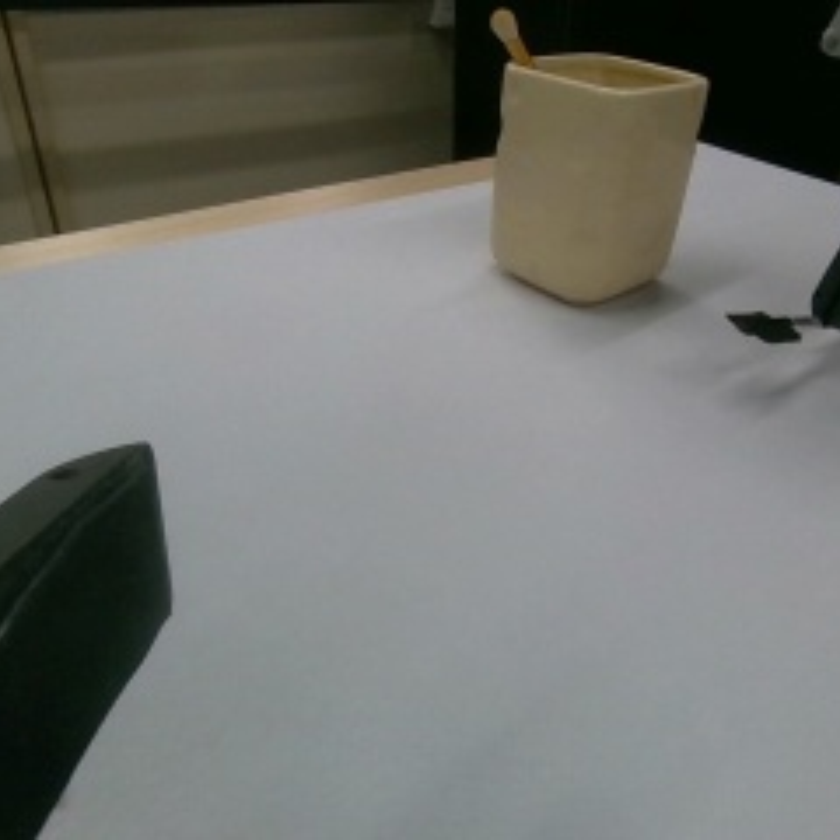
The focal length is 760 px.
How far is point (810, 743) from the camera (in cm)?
19.8
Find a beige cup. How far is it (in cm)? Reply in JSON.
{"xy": [600, 113], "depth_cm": 34.6}
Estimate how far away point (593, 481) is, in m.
0.285
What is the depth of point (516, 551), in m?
0.252
